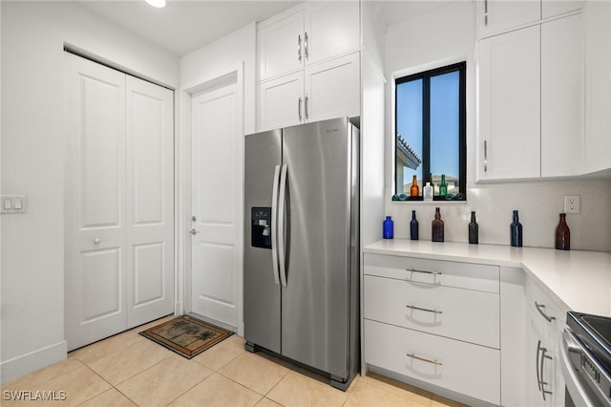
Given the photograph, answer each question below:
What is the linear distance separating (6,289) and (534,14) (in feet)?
12.2

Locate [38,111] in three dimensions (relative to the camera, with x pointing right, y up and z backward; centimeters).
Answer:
(-189, 65, -194)

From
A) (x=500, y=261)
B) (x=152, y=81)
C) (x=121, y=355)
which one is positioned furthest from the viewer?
(x=152, y=81)

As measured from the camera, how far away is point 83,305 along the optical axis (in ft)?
7.38

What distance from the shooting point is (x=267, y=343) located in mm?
2025

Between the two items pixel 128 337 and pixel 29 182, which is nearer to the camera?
pixel 29 182

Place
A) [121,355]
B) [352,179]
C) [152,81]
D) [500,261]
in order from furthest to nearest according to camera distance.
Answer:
[152,81], [121,355], [352,179], [500,261]

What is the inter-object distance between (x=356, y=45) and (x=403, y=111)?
31.9 inches

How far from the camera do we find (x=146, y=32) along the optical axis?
2525 millimetres

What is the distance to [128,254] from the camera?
2.54m

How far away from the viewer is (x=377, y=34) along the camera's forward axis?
2.21m

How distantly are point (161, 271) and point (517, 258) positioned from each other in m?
2.97

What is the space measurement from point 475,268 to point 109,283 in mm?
2840

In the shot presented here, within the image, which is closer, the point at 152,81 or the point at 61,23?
the point at 61,23

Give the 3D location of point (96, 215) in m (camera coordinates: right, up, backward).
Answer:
(-1.78, -0.10, -2.34)

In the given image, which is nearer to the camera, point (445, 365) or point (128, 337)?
point (445, 365)

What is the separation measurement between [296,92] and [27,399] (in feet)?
8.67

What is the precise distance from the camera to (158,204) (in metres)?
2.77

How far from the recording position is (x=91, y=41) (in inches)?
88.5

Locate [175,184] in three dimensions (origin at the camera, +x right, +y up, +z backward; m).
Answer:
(-1.39, 0.20, -2.91)

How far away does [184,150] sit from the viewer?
2.88m

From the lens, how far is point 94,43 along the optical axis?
2266 millimetres

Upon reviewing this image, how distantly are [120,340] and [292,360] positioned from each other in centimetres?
153
